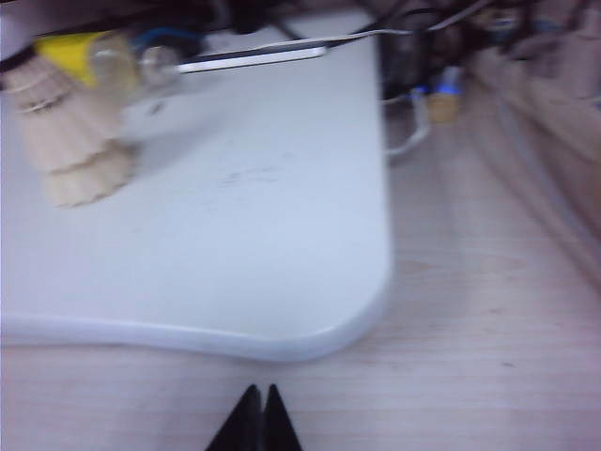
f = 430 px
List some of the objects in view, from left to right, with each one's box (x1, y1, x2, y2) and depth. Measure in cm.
white feather shuttlecock: [4, 55, 119, 173], 26.0 cm
white feather shuttlecock: [42, 141, 134, 207], 28.5 cm
white cable: [248, 0, 492, 51], 45.9 cm
white cable: [388, 88, 430, 158], 32.7 cm
white cable: [494, 64, 601, 263], 33.5 cm

